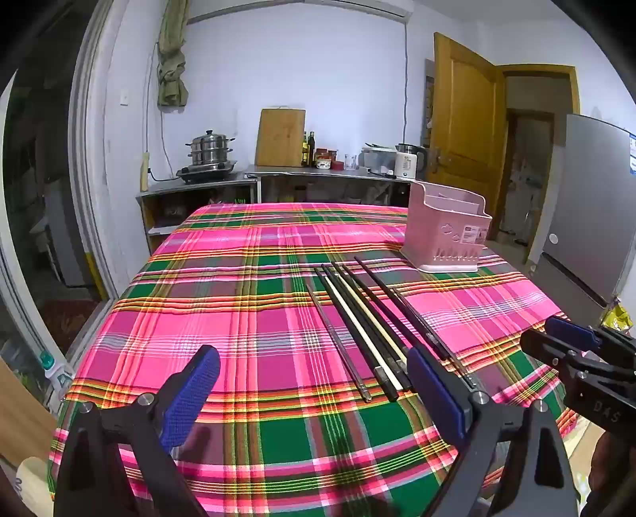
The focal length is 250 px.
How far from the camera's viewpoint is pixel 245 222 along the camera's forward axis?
55.0cm

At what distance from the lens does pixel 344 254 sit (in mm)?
422

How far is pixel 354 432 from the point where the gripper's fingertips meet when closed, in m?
0.094

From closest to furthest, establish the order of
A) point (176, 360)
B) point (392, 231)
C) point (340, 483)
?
point (340, 483) → point (176, 360) → point (392, 231)

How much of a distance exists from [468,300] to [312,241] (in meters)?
0.294

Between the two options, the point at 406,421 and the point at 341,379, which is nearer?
the point at 406,421

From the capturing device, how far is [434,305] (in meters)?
0.302

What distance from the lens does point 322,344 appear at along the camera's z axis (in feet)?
0.793

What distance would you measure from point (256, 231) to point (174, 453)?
437 millimetres

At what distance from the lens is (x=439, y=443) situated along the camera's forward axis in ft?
0.472

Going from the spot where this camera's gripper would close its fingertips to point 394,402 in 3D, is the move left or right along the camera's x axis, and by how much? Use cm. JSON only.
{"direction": "right", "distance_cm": 6.9}

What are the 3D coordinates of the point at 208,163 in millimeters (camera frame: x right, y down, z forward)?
(-635, -681, 1241)

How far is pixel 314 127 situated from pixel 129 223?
4.540 feet

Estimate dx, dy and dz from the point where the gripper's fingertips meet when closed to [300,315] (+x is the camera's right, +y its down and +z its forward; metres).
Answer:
(-0.017, 0.008, 0.148)

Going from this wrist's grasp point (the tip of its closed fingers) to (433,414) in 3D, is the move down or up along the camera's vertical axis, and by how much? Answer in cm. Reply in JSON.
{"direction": "down", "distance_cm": 1.7}

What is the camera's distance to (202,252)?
400 mm

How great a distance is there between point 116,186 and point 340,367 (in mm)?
1354

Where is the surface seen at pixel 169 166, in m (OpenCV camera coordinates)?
(-1.081, -0.829, 1.433)

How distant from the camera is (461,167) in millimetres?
1469

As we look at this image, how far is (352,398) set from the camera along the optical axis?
0.188 metres

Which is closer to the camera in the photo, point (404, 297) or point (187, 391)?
point (187, 391)

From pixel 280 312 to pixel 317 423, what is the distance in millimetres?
142

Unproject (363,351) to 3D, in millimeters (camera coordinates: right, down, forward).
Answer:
(48, 73, 233)

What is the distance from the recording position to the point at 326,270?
367 millimetres

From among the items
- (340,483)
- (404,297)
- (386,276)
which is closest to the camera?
(340,483)

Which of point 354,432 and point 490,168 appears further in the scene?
point 490,168

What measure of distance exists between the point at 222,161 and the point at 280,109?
0.576m
